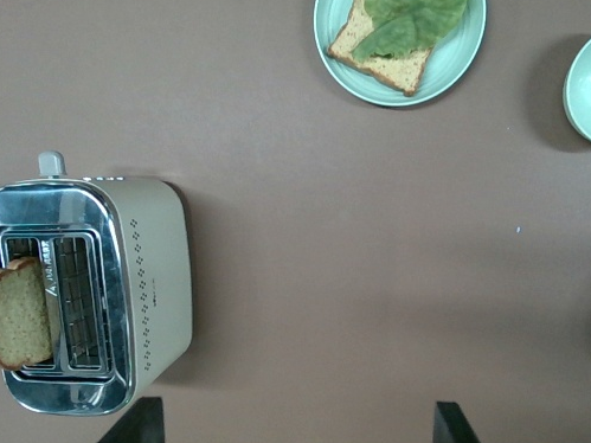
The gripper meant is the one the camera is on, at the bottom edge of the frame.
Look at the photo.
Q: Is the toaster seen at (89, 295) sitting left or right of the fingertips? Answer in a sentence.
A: To bring the tool in line with the toaster seen at (89, 295), nudge it left.
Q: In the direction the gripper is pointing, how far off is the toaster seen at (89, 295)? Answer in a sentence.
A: The approach-axis offset between the TCP and the toaster seen at (89, 295) is 33.0 centimetres.
